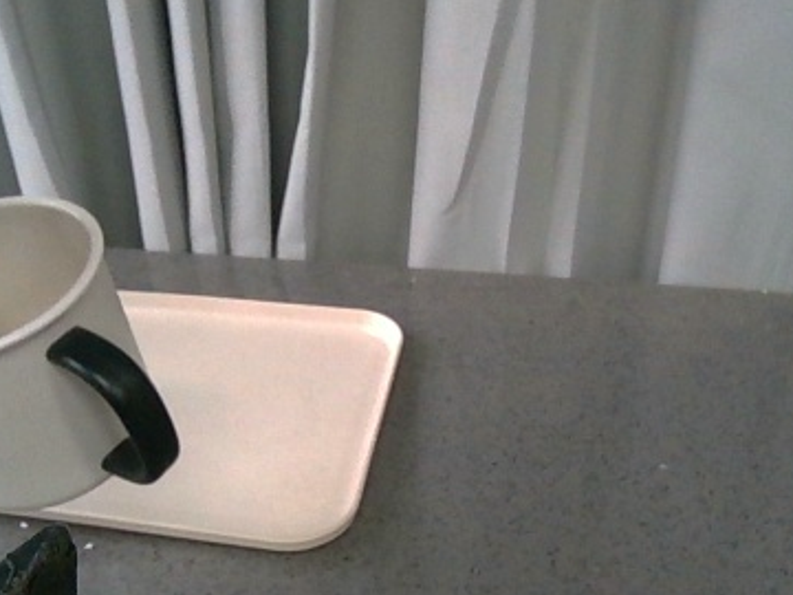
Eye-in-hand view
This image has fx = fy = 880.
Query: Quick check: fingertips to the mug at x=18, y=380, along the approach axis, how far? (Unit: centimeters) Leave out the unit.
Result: 18.2
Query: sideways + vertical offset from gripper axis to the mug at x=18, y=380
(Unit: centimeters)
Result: left 12.9; down 8.8
